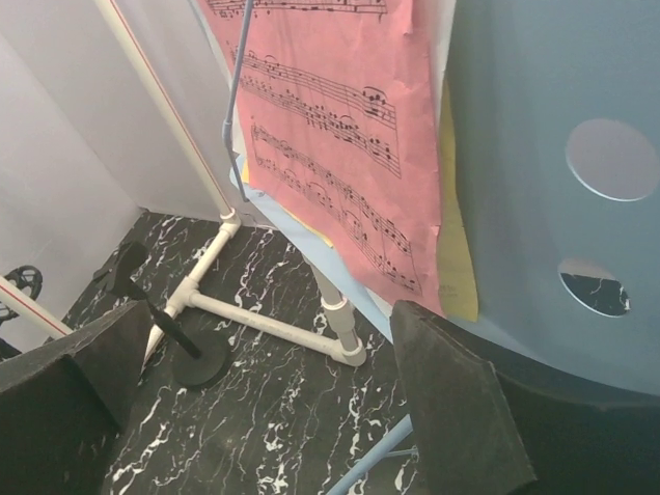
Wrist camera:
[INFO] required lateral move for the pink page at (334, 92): right
